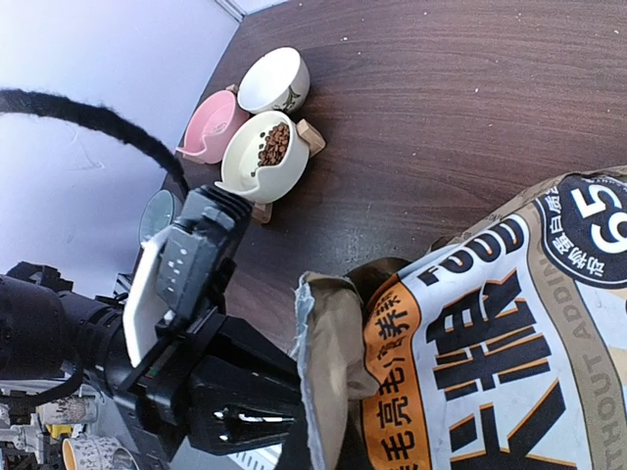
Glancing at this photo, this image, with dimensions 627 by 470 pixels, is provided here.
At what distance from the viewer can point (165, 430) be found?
0.414ft

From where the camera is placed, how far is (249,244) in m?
0.46

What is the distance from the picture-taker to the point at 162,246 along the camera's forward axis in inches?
4.80

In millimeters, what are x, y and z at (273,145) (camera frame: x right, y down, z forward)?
(-59, -116, 428)

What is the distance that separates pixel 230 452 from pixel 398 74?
1.463 ft

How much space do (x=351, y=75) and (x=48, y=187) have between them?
1.965ft

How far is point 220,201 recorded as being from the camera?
0.422 feet

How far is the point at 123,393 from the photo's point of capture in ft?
0.38

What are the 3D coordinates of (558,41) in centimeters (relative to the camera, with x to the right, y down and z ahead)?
(29.8, -23.7, 28.8)

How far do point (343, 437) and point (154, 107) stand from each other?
2.527 feet

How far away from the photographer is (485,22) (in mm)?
351

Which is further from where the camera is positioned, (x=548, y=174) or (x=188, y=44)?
(x=188, y=44)

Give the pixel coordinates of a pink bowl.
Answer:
(209, 127)

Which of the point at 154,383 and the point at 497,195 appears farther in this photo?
the point at 497,195

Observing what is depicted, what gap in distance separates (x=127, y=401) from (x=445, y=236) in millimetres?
299

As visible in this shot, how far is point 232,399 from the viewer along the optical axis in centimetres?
13.7

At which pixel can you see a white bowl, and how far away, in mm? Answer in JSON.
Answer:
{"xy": [274, 78], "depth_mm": 476}

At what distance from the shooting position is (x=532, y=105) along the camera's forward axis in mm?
295

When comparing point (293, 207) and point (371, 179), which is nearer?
point (371, 179)
